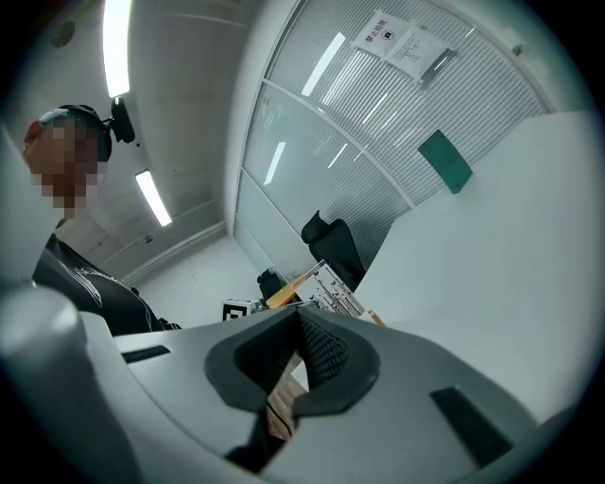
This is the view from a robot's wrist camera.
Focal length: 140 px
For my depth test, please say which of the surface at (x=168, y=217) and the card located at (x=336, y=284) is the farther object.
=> The surface at (x=168, y=217).
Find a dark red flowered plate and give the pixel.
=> I can't see the dark red flowered plate here.
